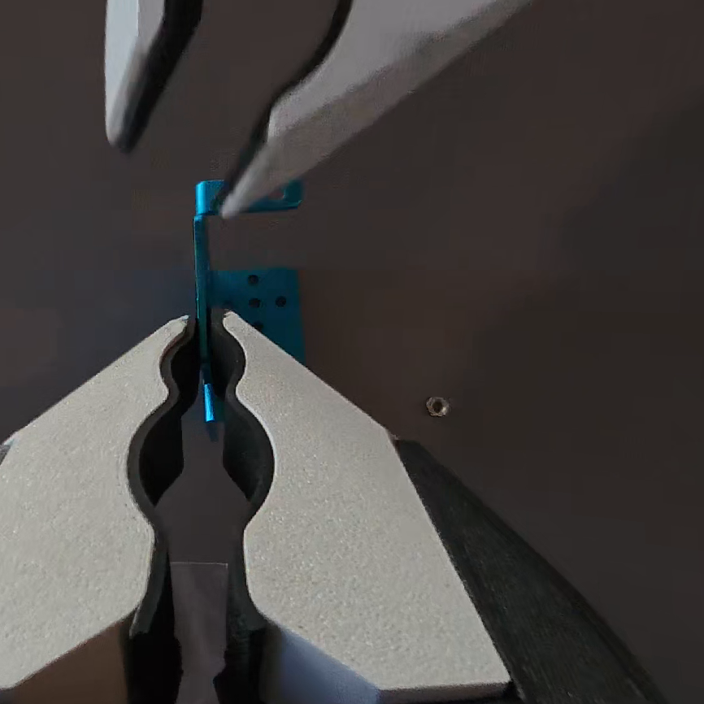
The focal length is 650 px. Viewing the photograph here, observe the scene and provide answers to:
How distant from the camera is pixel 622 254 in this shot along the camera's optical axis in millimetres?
202

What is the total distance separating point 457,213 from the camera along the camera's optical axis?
19.6cm

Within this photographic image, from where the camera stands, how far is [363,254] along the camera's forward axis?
18.9 cm

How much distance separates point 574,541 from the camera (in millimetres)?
183

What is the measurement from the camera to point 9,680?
0.189 feet

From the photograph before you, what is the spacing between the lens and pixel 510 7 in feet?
0.354

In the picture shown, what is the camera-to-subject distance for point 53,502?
3.09 inches

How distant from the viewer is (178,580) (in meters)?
0.161

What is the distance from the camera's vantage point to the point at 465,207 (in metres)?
0.197

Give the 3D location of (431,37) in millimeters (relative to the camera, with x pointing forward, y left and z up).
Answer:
(108, -10, 48)
